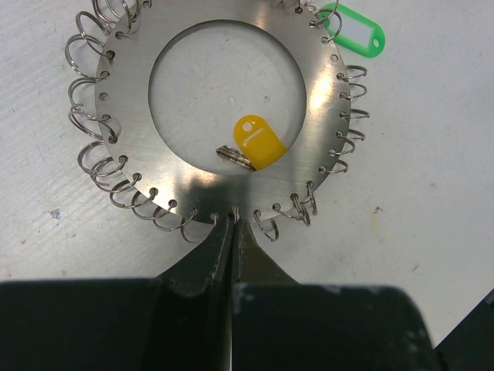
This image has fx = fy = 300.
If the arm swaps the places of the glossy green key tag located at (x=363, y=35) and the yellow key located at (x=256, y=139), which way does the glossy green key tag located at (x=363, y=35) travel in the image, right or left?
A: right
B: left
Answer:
B
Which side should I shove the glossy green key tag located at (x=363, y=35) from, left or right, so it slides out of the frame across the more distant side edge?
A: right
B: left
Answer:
A
